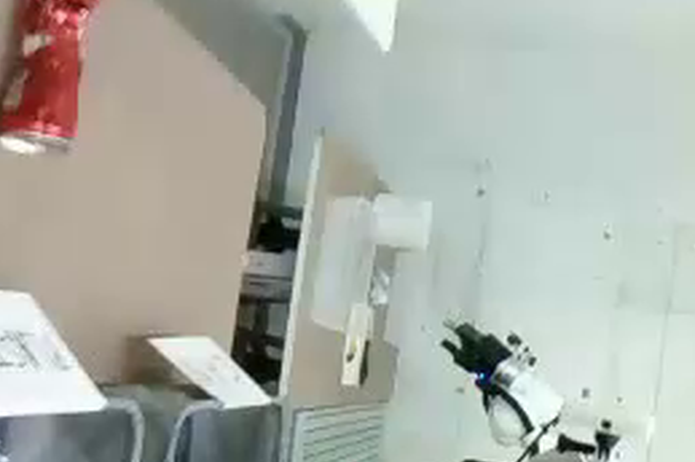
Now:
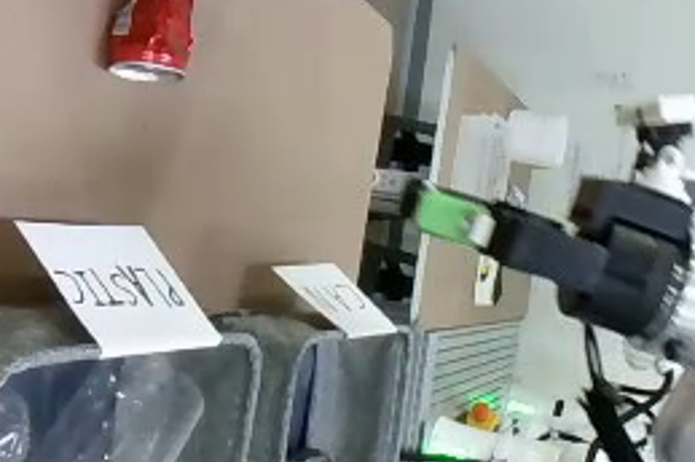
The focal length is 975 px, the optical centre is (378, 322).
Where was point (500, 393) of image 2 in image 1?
out of view
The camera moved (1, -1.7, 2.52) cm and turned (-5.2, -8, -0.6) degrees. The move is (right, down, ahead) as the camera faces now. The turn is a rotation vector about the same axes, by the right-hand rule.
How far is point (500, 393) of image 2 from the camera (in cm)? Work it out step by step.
Same point in image 1: out of view, so can't triangulate
Depth by eye ≈ 280.0 cm
